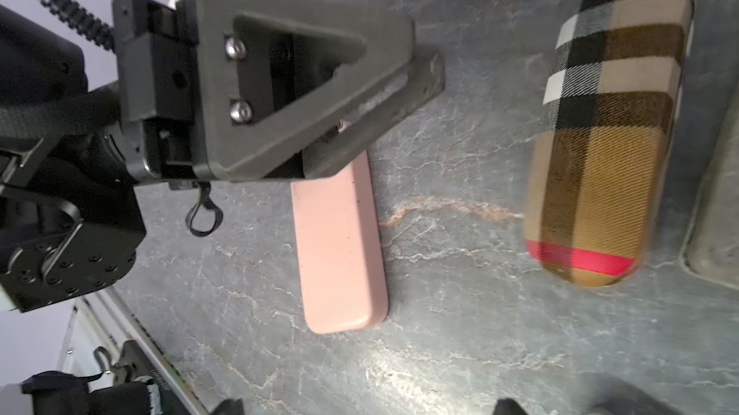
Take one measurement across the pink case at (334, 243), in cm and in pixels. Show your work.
Actual size ~ 7.1 cm
Edges: (297, 249), (379, 238)
Size in the image = sqrt((379 - 297)**2 + (249 - 238)**2) = 83 px
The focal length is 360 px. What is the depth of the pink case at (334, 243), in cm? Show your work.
Depth = focal length * actual size / size in the image = 360 * 7.1 / 83 = 30.8 cm
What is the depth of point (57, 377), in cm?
37.5
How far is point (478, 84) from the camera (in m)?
0.270
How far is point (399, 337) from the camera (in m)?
0.284
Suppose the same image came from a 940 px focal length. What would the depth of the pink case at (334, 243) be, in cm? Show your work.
Depth = focal length * actual size / size in the image = 940 * 7.1 / 83 = 80.4 cm
